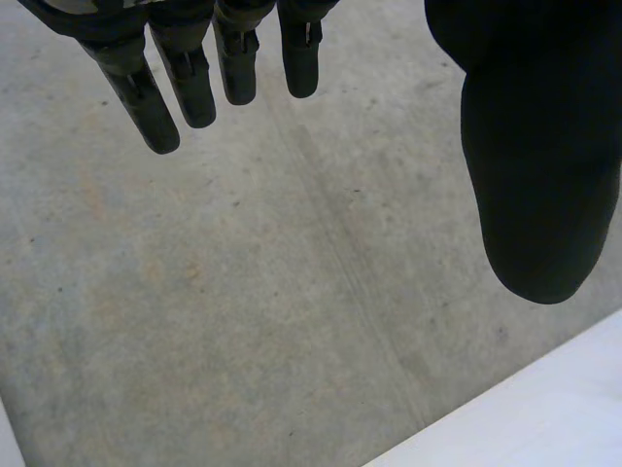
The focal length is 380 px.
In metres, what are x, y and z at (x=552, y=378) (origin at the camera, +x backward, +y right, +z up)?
(-0.616, 0.392, -0.232)

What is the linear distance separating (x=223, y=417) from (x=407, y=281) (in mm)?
388

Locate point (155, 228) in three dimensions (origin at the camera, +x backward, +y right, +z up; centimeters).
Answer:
(-63.8, -26.3, 1.4)

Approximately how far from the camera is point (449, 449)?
561 mm

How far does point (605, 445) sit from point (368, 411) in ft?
1.067

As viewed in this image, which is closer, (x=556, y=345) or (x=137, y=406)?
(x=137, y=406)

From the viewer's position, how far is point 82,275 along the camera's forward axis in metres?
0.609

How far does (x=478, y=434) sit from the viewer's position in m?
0.563

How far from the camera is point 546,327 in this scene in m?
0.720

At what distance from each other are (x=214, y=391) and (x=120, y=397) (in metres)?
0.144

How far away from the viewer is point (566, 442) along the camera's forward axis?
0.463m

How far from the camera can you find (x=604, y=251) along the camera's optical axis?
0.764 m

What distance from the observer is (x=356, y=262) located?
68.3cm

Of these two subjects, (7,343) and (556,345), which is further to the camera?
(556,345)

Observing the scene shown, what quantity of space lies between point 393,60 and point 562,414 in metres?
0.668

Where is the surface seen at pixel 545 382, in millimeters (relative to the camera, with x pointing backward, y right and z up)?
(-613, 379, -237)

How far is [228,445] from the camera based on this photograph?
60.3cm

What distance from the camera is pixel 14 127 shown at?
24.67 inches

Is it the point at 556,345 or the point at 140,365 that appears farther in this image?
the point at 556,345

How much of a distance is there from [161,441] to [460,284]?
57.1 cm

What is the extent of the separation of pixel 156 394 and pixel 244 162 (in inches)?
16.08
